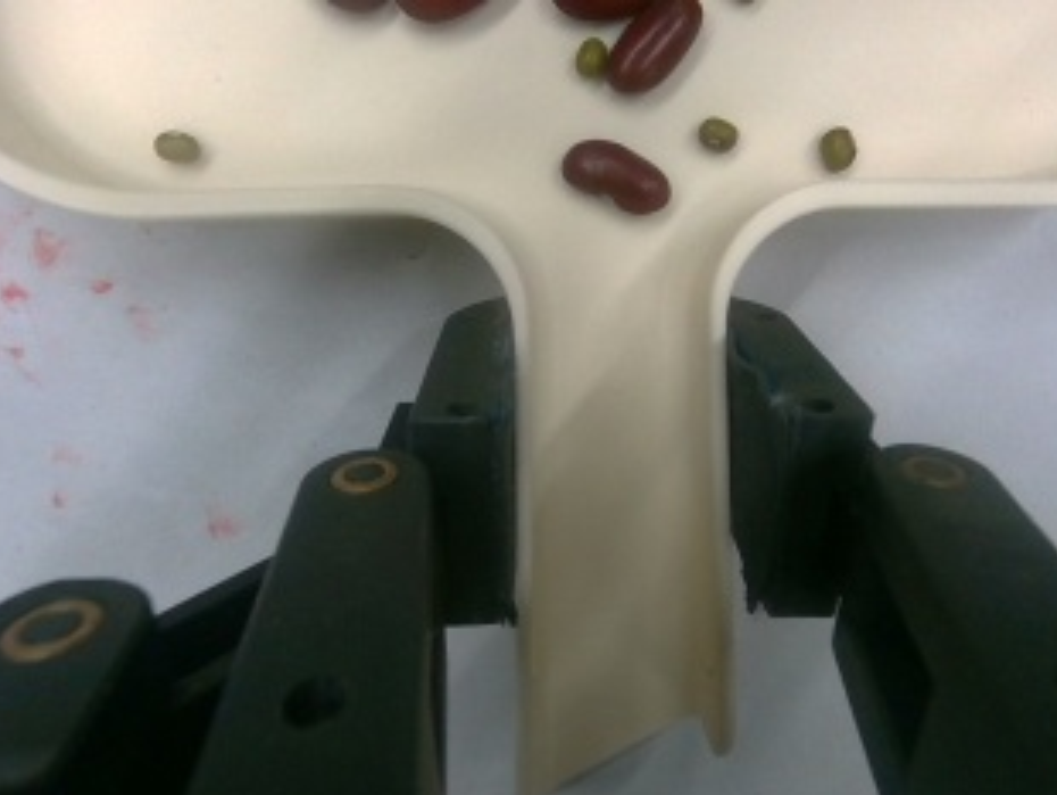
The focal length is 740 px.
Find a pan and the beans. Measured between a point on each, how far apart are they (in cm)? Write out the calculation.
Pan: pixel (363, 104), depth ≈ 9.7 cm
Beans: pixel (618, 168), depth ≈ 9.3 cm
Offset in the image plane ≈ 3.5 cm
Depth offset = 9.7 − 9.3 = 0.4 cm
Distance = √(offset in the image plane² + depth offset²) = √(3.5² + 0.4²) = 3.5 cm
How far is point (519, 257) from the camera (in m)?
0.097
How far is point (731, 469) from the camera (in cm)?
8.2
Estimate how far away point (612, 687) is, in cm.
10.0
